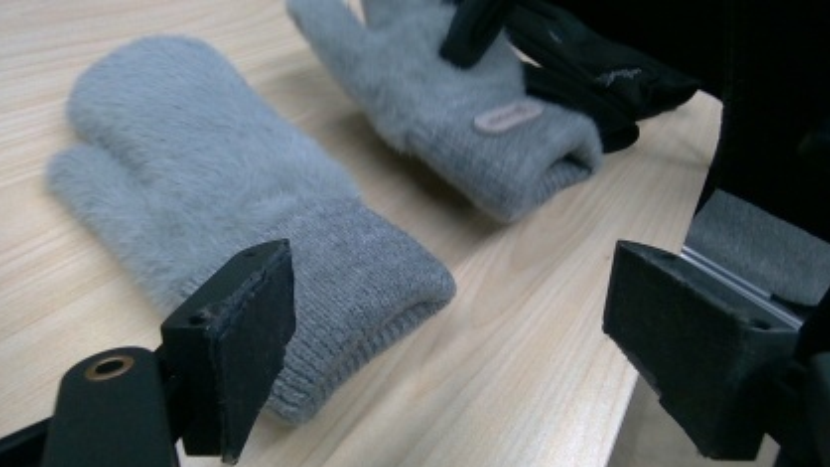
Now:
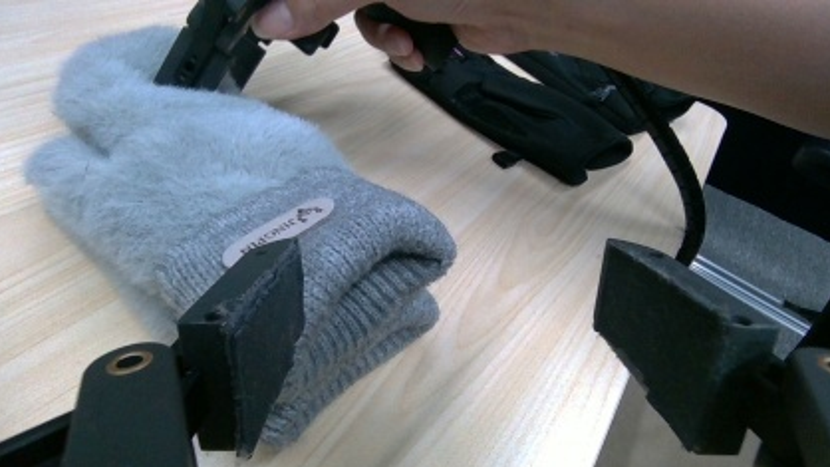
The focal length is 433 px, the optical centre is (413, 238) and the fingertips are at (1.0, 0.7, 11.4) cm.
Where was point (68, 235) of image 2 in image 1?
[68, 210]
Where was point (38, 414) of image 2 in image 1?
[39, 393]
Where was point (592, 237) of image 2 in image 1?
[602, 220]
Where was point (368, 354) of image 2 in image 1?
[383, 332]
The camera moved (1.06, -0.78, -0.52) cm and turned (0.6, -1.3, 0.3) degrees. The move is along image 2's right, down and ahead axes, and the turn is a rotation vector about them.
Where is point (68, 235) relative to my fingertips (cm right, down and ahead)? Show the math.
Same point in image 1: (68, 210)
Lens distortion: small
With the camera's turn undone = (68, 210) rotated by (-0.6, 1.3, -0.3) degrees = (84, 217)
Disparity in y = 217 - 235 = -18 px
Pixels from centre = 217 - 238 = -21 px
Depth = (focal length × move down - pixels from centre × move ahead) / disparity = (433 × (-0.78) - (-21) × (-0.52)) / (-18) = (-337.74 - 10.92) / (-18) = -348.66 / (-18) = 19.4 cm
Right of the camera ≈ -15.7 cm
Down from the camera ≈ -0.1 cm
From the fingertips = (right, down, depth) - fingertips = (-15.7, -0.1, 19.4) - (1.0, 0.7, 11.4) = (-16.7, -0.8, 8.0) cm
If I closed now, would that point be between the fingertips? no
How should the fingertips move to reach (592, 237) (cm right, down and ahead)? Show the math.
Same point in image 1: (602, 220)
Lens distortion: small
With the camera's turn undone = (602, 220) rotated by (-0.6, 1.3, -0.3) degrees = (614, 223)
Disparity in x = 614 - 592 = 22 px
Pixels from centre = 614 - 413 = 201 px
Depth = (focal length × move right - pixels from centre × move ahead) / disparity = (433 × 1.06 - 201 × (-0.52)) / 22 = (458.98 - (-104.52)) / 22 = 563.5 / 22 = 25.6 cm
Right of the camera = (x - centre x) × depth / focal length = (592 - 413) × 25.6 / 433 = 10.6 cm
Down from the camera = (y - centre y) × depth / focal length = (237 - 238) × 25.6 / 433 = -0.1 cm
From the fingertips = (right, down, depth) - fingertips = (10.6, -0.1, 25.6) - (1.0, 0.7, 11.4) = (9.6, -0.8, 14.2) cm
If I closed now, would that point be between the fingertips? no
